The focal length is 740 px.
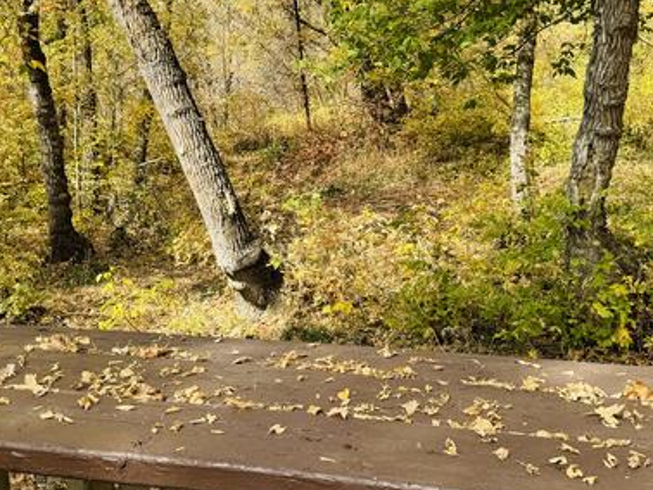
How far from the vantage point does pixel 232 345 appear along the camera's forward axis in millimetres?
3095

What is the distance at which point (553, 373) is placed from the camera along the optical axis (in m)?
2.65

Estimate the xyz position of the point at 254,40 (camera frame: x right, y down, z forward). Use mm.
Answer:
(-1454, -4159, 14777)

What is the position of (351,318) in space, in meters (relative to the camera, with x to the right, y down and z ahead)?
(0.21, 0.60, 6.10)

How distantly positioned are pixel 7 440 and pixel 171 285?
5474mm

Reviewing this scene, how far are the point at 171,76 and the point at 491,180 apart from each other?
6103 millimetres

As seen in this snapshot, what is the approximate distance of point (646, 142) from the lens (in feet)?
38.0

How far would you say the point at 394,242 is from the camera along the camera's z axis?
6699 mm

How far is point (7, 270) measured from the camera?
865 cm

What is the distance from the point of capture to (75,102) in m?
10.3

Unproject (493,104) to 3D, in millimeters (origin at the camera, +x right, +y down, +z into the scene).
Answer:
(2682, -2272, 11804)

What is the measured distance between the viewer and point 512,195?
351 inches

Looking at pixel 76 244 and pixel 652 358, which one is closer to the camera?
pixel 652 358

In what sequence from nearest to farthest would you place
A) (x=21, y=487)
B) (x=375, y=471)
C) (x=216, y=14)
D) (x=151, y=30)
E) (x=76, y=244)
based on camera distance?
(x=375, y=471) < (x=21, y=487) < (x=151, y=30) < (x=76, y=244) < (x=216, y=14)

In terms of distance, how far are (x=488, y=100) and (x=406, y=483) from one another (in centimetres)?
1035

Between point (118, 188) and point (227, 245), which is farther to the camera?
point (118, 188)

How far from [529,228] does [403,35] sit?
5.49ft

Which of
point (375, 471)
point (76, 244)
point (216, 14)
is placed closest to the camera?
point (375, 471)

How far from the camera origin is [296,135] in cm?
1471

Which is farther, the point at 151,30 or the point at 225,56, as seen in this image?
the point at 225,56

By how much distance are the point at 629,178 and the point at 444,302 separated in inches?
219

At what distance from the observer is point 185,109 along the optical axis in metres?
6.07

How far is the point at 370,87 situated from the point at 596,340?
355 inches
